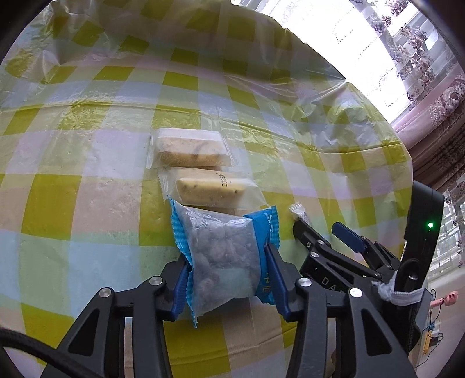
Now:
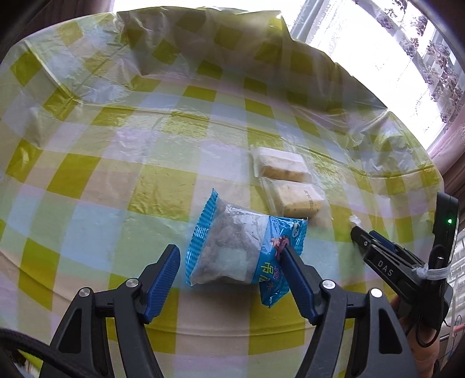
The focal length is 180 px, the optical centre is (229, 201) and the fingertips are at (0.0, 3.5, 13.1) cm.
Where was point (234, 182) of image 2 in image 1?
[122, 180]
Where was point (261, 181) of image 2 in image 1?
[158, 173]
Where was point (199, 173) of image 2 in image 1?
[84, 174]
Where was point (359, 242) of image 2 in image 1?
[302, 241]
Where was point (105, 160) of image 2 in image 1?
[7, 176]
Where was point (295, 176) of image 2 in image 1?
[206, 161]
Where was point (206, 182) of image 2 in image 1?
[90, 185]
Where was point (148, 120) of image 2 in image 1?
[49, 118]
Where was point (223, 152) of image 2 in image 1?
[116, 141]
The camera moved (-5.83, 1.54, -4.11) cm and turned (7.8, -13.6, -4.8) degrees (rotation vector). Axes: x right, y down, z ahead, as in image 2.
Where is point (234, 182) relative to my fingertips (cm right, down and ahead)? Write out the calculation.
In image 1: (122, 180)
Lens distortion: too large to triangulate
Depth ≈ 18.7 cm
Right of the camera = (x − centre x) × depth / focal length = (234 − 229) × 18.7 / 180 = 0.5 cm
Down from the camera = (y − centre y) × depth / focal length = (182 − 201) × 18.7 / 180 = -2.0 cm
Offset = (right, down, depth) − fingertips = (0.5, -2.0, 18.7) − (0.0, 3.5, 13.1) = (0.5, -5.5, 5.6) cm
If I closed now, would that point be between the fingertips? no
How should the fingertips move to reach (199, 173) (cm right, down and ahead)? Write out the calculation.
In image 1: (84, 174)
Lens distortion: too large to triangulate
Depth ≈ 18.1 cm
Right of the camera = (x − centre x) × depth / focal length = (199 − 229) × 18.1 / 180 = -3.0 cm
Down from the camera = (y − centre y) × depth / focal length = (173 − 201) × 18.1 / 180 = -2.8 cm
Offset = (right, down, depth) − fingertips = (-3.0, -2.8, 18.1) − (0.0, 3.5, 13.1) = (-3.0, -6.3, 5.0) cm
If I closed now, would that point be between the fingertips? no
